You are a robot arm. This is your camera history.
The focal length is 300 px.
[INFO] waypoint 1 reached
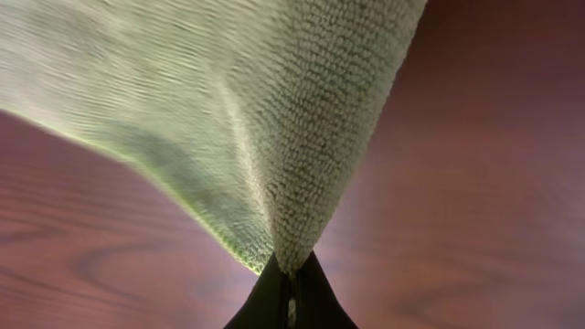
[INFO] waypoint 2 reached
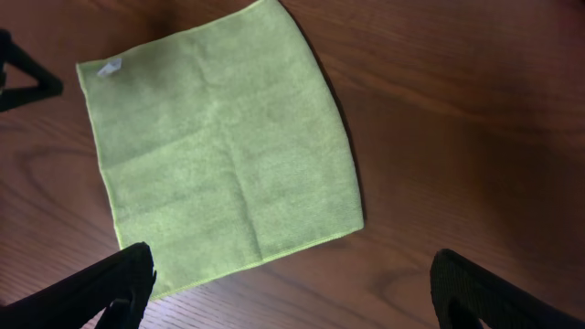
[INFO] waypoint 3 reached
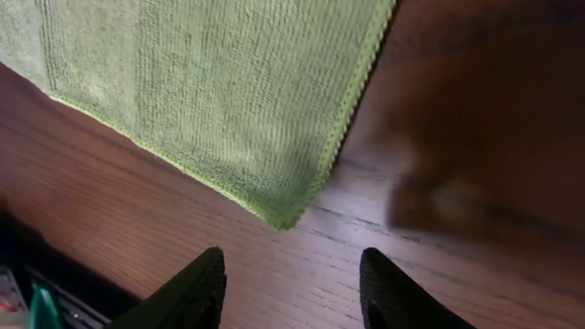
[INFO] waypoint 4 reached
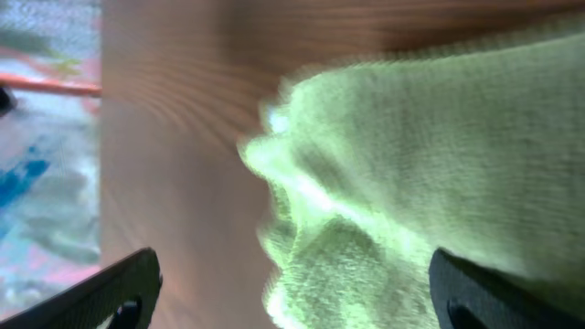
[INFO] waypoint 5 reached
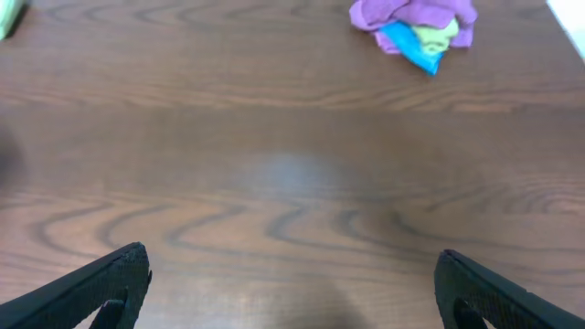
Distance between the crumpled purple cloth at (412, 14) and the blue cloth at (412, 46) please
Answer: They're about 0.053 meters apart.
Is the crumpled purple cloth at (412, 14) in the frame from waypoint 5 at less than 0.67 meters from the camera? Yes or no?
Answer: yes
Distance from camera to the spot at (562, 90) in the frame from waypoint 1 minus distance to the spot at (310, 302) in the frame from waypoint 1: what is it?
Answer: The spot at (562, 90) in the frame from waypoint 1 is farther by 0.052 meters.
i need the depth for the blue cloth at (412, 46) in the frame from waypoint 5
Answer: Roughly 0.533 meters.
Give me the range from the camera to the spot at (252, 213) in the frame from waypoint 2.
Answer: The spot at (252, 213) in the frame from waypoint 2 sits about 0.337 meters away.
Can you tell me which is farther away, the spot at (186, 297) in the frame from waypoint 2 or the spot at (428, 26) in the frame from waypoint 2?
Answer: The spot at (428, 26) in the frame from waypoint 2 is further away.
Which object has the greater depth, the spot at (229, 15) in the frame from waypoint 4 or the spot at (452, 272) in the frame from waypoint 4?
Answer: the spot at (229, 15) in the frame from waypoint 4
